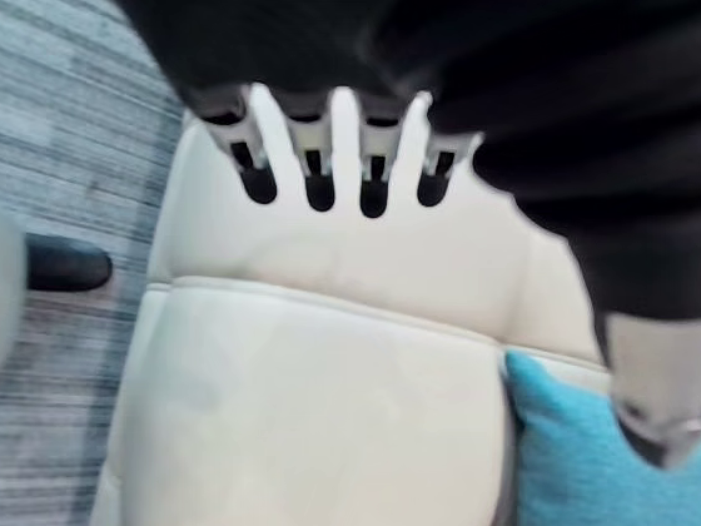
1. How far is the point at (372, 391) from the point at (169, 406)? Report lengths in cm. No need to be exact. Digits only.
13
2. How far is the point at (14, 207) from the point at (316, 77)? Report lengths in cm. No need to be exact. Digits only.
59
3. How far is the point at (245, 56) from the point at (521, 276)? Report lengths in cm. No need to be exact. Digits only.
37
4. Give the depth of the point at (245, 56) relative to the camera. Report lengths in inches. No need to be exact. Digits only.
3
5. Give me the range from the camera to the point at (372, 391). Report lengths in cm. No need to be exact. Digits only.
27
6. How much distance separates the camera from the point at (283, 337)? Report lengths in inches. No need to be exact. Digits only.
10
